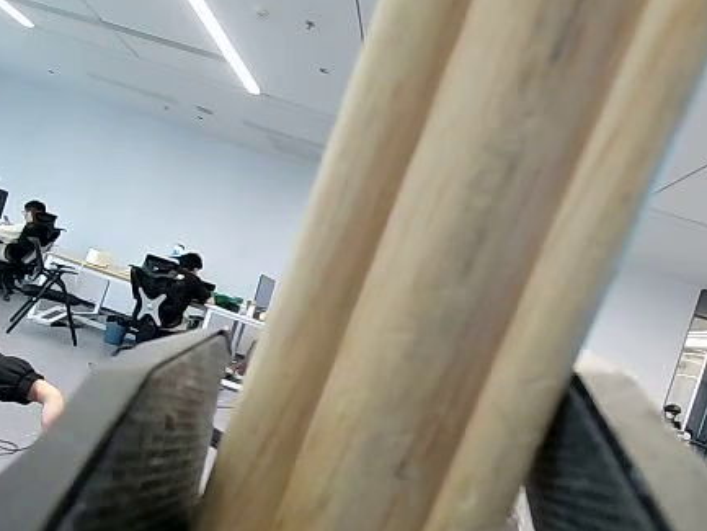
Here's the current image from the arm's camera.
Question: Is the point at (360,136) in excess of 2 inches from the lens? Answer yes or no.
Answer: Yes.

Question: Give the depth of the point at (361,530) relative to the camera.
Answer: 3 inches.

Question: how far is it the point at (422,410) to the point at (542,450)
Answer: 1 inch.

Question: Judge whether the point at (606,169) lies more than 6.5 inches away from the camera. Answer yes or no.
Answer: No.

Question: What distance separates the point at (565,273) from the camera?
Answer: 3 inches.

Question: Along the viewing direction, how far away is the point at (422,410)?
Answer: 3 inches.

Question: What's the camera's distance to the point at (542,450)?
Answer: 3 inches.

